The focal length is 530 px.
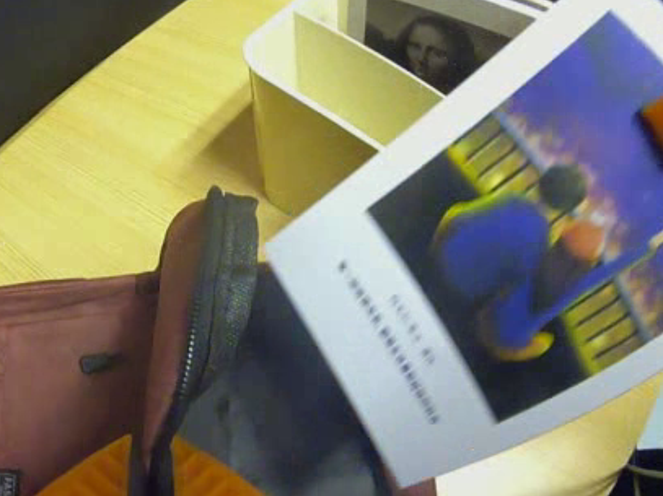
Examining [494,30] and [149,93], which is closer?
[494,30]

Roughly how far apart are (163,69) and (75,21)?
0.148 metres

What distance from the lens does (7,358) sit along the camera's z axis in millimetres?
304

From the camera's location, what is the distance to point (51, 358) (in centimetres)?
31.6

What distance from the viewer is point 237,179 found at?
53.3cm

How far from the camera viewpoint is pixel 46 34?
44.3 centimetres

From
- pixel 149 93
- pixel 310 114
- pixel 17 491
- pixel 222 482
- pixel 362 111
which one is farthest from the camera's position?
pixel 149 93

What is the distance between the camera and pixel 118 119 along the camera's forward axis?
1.815ft

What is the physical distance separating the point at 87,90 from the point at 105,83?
0.025 metres

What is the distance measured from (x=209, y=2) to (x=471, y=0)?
1.577 ft

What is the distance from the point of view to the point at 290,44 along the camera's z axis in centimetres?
42.3

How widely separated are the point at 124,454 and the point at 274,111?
326mm

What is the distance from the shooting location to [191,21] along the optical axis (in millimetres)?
661

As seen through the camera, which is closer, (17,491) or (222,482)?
(222,482)

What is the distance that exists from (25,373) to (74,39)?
42.9 cm

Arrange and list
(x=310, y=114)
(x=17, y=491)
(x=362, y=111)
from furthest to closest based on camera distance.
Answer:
(x=362, y=111), (x=310, y=114), (x=17, y=491)

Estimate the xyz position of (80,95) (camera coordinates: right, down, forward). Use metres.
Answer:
(-0.300, -0.221, 0.566)

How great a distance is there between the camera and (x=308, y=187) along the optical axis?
1.518 ft

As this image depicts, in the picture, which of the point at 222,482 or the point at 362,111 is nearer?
the point at 222,482

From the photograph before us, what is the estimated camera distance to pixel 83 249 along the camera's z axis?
1.534 ft

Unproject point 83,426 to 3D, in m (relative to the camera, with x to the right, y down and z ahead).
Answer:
(-0.157, 0.141, 0.303)

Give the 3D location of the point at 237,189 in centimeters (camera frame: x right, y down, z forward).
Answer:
(-9.6, -6.8, 52.5)

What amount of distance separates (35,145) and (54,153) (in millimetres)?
33
